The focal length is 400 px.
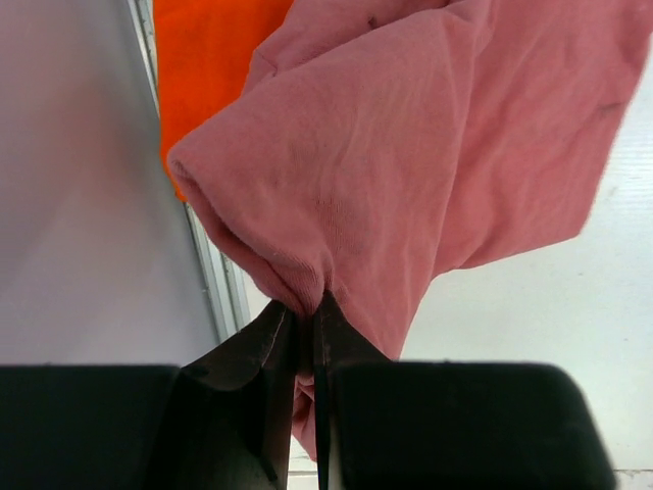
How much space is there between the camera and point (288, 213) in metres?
0.126

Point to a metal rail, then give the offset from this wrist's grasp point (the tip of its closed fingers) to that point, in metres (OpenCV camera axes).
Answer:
(209, 276), offset (-0.106, 0.007, 0.243)

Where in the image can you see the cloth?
[407,174]

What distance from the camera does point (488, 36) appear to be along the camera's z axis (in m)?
0.209

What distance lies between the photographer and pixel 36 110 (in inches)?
7.86

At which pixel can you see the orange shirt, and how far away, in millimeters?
(204, 61), 255 millimeters

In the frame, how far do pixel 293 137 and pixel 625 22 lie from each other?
24.2 cm

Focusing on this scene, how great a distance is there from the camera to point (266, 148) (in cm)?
11.7

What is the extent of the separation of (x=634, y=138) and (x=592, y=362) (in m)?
0.217

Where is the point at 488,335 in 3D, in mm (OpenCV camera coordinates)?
(156, 79, 375)

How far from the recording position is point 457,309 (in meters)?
0.363

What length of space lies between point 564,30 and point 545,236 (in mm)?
135

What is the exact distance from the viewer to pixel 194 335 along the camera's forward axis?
1.242ft

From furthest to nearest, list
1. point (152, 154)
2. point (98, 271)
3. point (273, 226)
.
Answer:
point (152, 154), point (98, 271), point (273, 226)

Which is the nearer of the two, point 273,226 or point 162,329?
point 273,226

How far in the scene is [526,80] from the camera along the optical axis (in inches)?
9.15

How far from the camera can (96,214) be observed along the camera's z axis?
244 millimetres

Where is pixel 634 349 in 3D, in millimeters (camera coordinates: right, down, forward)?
(294, 93, 372)

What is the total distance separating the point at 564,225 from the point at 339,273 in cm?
22.3

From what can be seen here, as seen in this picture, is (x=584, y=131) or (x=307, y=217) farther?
(x=584, y=131)
